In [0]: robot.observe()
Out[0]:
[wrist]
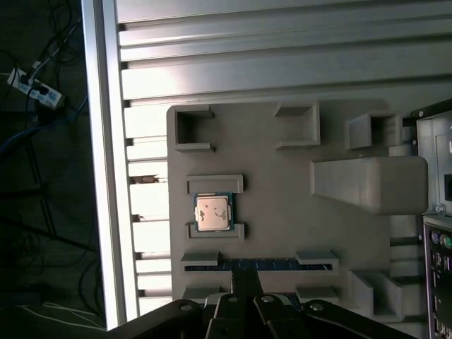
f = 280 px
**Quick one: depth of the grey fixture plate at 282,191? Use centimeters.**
27.6 cm

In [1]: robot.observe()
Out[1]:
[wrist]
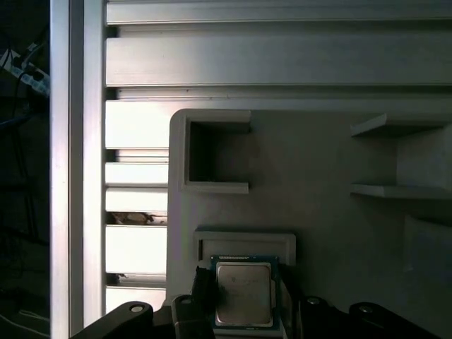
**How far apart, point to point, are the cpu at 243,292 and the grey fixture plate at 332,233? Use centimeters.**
6.2 cm

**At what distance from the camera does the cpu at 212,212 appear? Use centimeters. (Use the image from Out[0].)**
26.6 cm

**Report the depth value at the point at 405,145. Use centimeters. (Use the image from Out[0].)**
27.7 cm

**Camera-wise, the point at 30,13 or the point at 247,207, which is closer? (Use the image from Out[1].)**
The point at 247,207

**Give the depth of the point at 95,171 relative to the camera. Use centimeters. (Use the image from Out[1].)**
17.9 cm

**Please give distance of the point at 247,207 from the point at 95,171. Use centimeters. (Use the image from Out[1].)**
10.0 cm

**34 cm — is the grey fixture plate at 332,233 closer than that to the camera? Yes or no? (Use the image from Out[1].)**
Yes

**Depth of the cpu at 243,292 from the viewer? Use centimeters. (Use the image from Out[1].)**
14.8 cm

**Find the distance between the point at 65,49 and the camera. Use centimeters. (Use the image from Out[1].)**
17.7 cm

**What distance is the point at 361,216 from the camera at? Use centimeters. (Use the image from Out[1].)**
16.3 cm

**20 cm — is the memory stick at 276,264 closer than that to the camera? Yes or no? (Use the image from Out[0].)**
No

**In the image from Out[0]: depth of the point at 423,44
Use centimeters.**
27.3 cm

